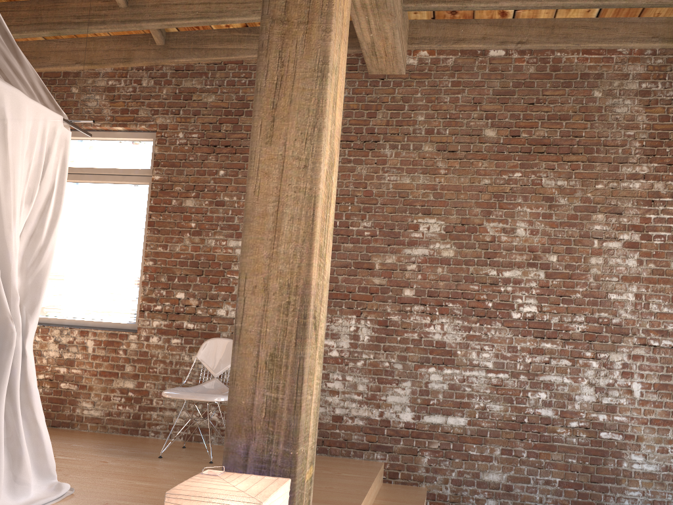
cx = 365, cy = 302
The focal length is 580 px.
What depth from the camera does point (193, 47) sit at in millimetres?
5048

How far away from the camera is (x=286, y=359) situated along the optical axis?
83.1 inches

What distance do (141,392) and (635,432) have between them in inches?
158

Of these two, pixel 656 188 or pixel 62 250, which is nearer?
pixel 656 188

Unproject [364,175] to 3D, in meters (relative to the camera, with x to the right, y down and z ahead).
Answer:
(-0.01, -1.06, 4.82)

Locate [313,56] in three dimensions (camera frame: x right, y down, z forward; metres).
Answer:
(-0.20, -0.92, 2.17)

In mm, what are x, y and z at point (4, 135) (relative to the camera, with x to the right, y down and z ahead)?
(-1750, -810, 2803)

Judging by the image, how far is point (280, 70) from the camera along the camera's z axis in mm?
2183

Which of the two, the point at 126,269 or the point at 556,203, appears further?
the point at 126,269

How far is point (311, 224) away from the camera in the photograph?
2127mm

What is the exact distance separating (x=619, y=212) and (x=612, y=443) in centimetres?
177

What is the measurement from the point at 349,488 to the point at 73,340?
9.61 ft

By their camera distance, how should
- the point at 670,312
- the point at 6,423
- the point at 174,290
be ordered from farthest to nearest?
the point at 174,290, the point at 670,312, the point at 6,423

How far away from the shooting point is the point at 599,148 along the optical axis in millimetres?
4547

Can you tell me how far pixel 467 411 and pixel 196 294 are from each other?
2.47 meters

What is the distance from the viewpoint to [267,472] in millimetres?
2093

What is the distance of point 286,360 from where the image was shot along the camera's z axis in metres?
2.11

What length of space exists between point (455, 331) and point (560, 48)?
2405mm

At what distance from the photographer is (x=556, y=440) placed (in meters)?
4.46

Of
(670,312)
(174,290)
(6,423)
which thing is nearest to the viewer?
(6,423)

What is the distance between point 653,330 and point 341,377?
2438 millimetres

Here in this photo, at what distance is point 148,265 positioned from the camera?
5044mm

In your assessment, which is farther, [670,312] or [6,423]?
[670,312]
